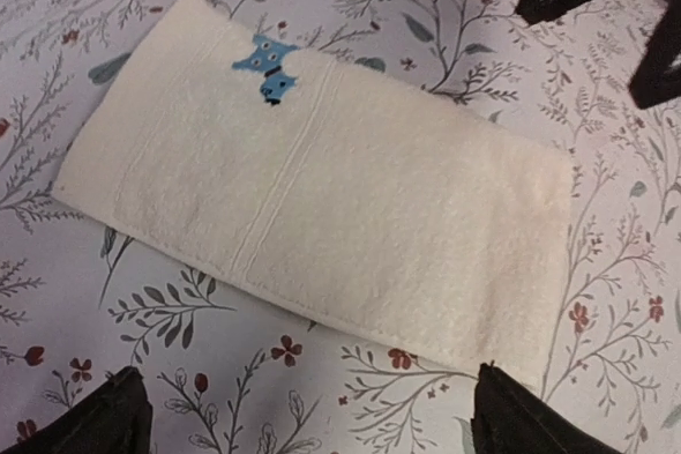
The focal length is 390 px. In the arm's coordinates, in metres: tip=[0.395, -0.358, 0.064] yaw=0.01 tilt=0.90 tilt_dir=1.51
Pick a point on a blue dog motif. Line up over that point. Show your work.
Blue dog motif: at (270, 52)
Where the gripper would land: (298, 386)
Offset right in the picture ≈ -0.017 m
Offset up in the picture ≈ 0.165 m
Picture right, in the arm's axes = (cos(yaw), sin(yaw)) = (cos(0.01), sin(0.01)) = (1.000, 0.010)
Picture up, in the arm's axes = (-sin(yaw), cos(yaw)) = (-0.010, 1.000)
Move = offset right * picture right + offset up * picture up = -0.017 * (1.000, 0.010) + 0.165 * (-0.010, 1.000) = (-0.019, 0.165) m
Target = tip + move = (0.395, -0.358) + (-0.019, 0.165) = (0.376, -0.193) m
Distance to move = sqrt((-0.019)^2 + 0.165^2) = 0.166 m
Lined up already (within 0.02 m)? 0.166 >= 0.02, so no
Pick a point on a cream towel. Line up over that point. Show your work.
Cream towel: at (363, 205)
Where the gripper would land: (298, 386)
Offset right in the picture ≈ 0.028 m
Offset up in the picture ≈ 0.077 m
Picture right, in the arm's axes = (cos(yaw), sin(yaw)) = (cos(0.01), sin(0.01)) = (1.000, 0.010)
Picture up, in the arm's axes = (-sin(yaw), cos(yaw)) = (-0.010, 1.000)
Move = offset right * picture right + offset up * picture up = 0.028 * (1.000, 0.010) + 0.077 * (-0.010, 1.000) = (0.027, 0.077) m
Target = tip + move = (0.395, -0.358) + (0.027, 0.077) = (0.422, -0.281) m
Distance to move = sqrt(0.027^2 + 0.077^2) = 0.082 m
Lined up already (within 0.02 m)? 0.082 >= 0.02, so no
